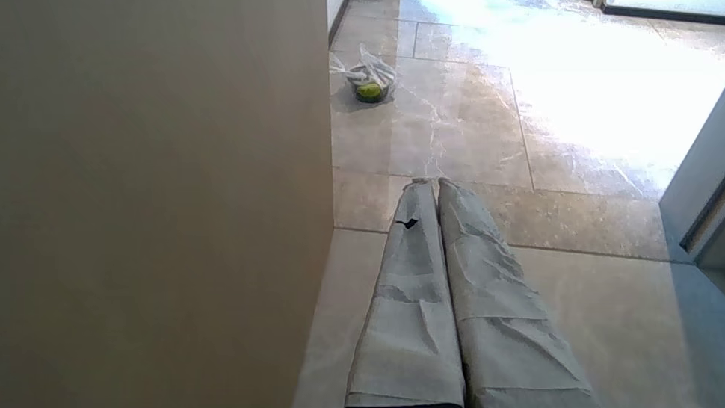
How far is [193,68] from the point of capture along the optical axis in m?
0.421

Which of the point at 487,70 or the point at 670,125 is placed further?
the point at 487,70

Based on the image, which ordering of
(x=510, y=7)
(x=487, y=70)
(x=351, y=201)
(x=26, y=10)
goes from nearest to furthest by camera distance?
1. (x=26, y=10)
2. (x=351, y=201)
3. (x=487, y=70)
4. (x=510, y=7)

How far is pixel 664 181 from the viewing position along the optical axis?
1484 mm

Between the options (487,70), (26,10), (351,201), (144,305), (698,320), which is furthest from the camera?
(487,70)

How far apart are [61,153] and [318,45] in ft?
2.293

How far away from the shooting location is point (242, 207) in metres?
0.571

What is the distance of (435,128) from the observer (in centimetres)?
167.7

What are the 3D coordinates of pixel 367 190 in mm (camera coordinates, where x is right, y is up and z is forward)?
(17, 37, 1416)

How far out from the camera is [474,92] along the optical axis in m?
1.877

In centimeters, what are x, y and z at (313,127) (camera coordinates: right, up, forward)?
(-9.0, 14.5, 93.9)

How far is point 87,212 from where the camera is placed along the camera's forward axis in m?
0.301

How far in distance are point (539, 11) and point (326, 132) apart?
2.032 meters

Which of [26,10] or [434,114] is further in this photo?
[434,114]

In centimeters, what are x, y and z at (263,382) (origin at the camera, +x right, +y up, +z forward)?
(-14.4, -26.3, 71.7)

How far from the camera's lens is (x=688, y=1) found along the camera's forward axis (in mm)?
2498

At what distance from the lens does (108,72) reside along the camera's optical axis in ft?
1.016

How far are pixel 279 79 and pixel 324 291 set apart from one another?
0.598 m

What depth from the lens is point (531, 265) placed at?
120.2 centimetres

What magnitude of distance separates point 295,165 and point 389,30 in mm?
1687

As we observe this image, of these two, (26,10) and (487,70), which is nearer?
(26,10)

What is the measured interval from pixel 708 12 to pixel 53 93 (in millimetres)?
3177

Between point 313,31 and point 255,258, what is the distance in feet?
1.427
